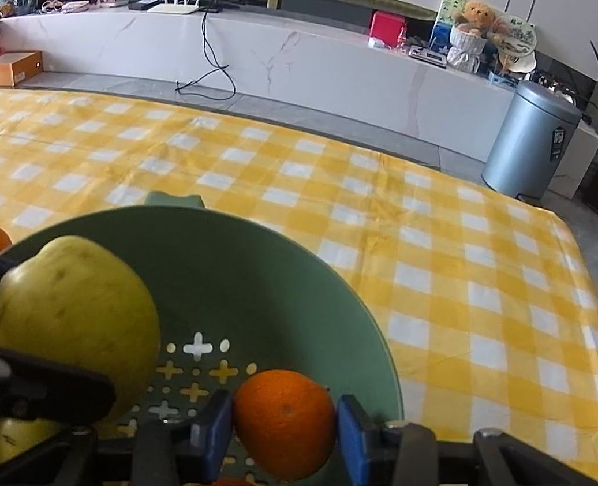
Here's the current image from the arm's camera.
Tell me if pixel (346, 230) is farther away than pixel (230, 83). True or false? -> false
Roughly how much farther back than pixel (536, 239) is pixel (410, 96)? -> 1.12 meters.
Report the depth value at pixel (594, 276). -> It's roughly 1.18 meters from the lens.
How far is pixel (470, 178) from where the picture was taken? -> Depth: 1.47 meters.
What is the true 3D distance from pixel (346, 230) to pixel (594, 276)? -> Around 1.24 meters, point to point.
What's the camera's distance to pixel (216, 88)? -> I'd say 1.69 meters.
